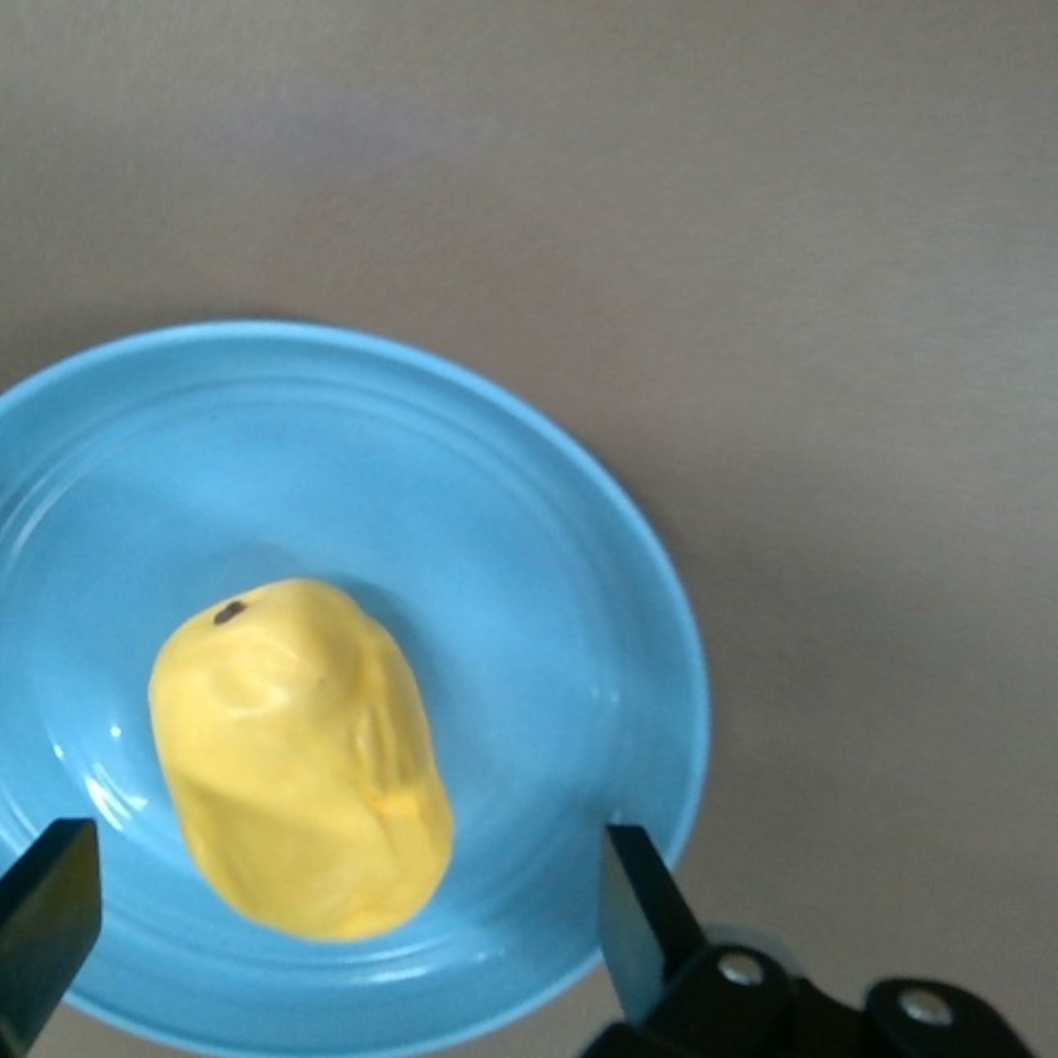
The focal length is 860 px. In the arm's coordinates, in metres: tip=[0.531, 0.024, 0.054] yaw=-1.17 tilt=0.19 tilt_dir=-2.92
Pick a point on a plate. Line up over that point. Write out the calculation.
Plate: at (175, 468)
Where the gripper would land: (361, 808)
Gap right in the picture ≈ -0.045 m
Gap up in the picture ≈ 0.061 m
Picture right, in the arm's axes = (cos(yaw), sin(yaw)) = (cos(-1.17), sin(-1.17)) = (0.390, -0.921)
Picture up, in the arm's axes = (-sin(yaw), cos(yaw)) = (0.921, 0.390)
Move = gap right × picture right + gap up × picture up = -0.045 × (0.390, -0.921) + 0.061 × (0.921, 0.390) = (0.039, 0.065) m
Target = tip + move = (0.531, 0.024) + (0.039, 0.065) = (0.570, 0.089) m
Length of the move = √(0.039² + 0.065²) = 0.076 m
Lined up before moving (within 0.02 m)? 0.076 ≥ 0.02, so no
